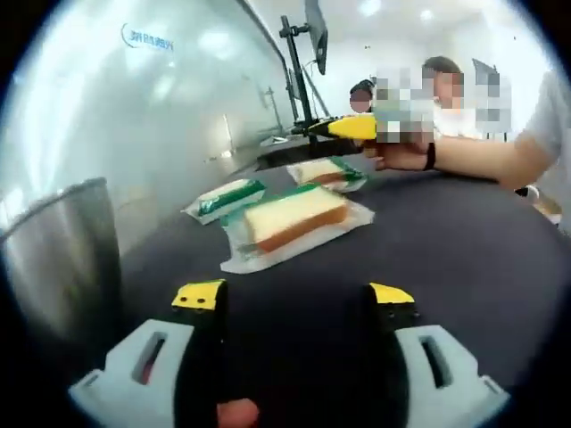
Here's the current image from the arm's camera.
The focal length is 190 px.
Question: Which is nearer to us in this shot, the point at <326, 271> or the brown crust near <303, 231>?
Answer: point at <326, 271>

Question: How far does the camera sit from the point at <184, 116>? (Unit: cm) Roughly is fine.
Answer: 49

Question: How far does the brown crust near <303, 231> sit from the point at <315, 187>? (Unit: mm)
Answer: 69

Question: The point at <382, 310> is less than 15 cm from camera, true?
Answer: yes

